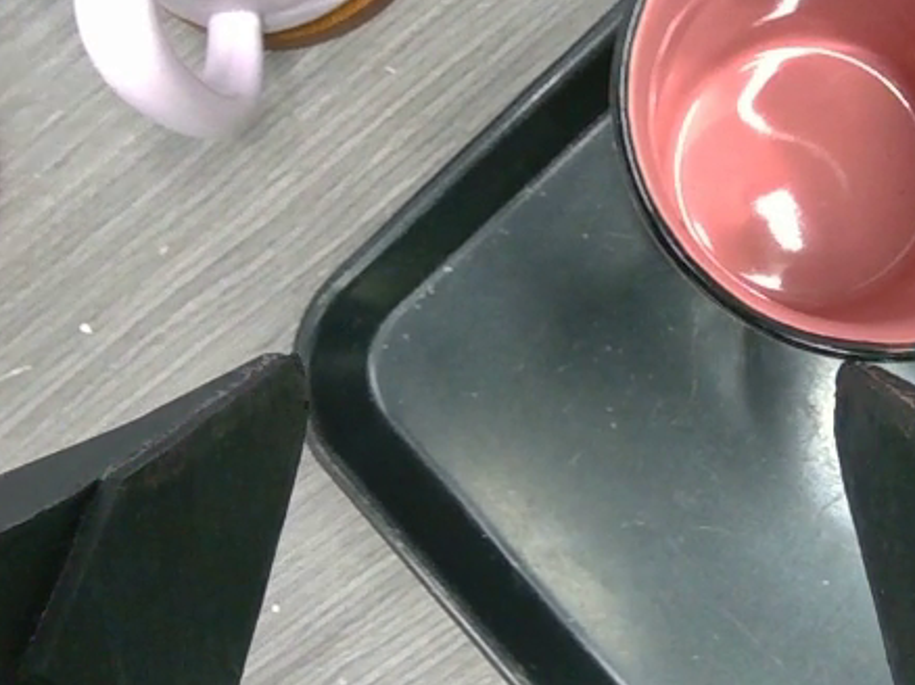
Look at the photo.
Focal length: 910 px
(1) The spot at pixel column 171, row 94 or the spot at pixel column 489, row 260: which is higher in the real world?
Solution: spot at pixel column 171, row 94
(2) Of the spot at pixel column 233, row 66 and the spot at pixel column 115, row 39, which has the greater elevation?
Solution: spot at pixel column 115, row 39
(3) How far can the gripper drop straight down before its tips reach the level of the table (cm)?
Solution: 11.8
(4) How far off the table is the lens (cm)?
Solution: 26.6
